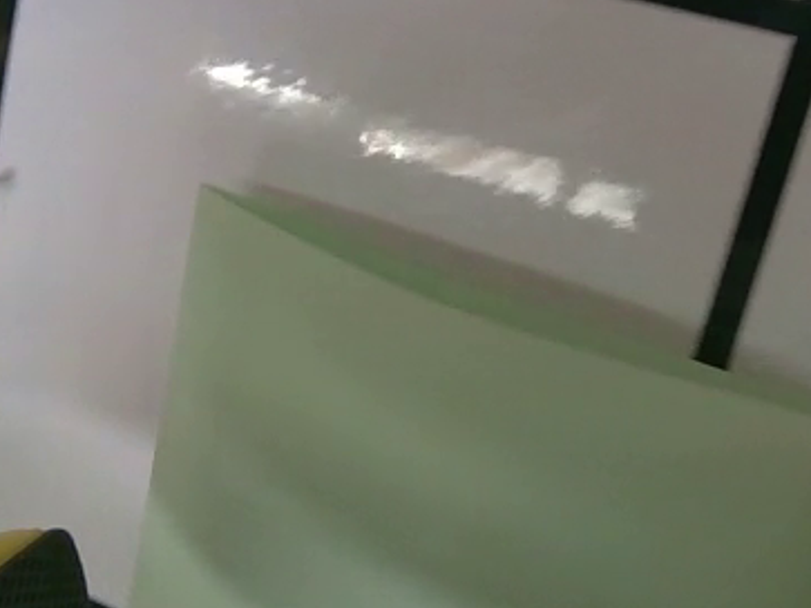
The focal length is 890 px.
distance from fingertips to the pale green paper sheet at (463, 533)? Give it in centimetres.
Approx. 1.5 cm
